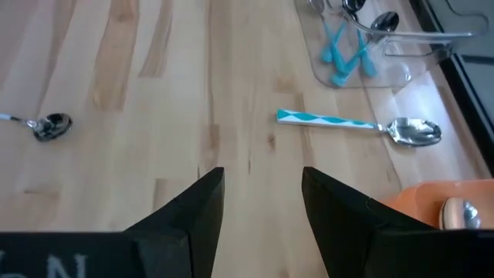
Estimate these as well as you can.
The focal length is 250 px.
Question: How far are the tips of the gripper jaws from the light-blue patterned handle at pixel (347,122)? Use centimeters. Just the number.
Answer: 22.7

